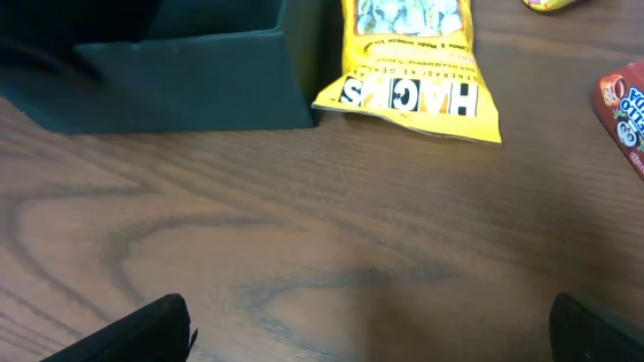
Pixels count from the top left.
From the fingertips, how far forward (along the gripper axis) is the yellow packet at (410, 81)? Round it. 6 inches
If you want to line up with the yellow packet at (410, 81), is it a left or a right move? right
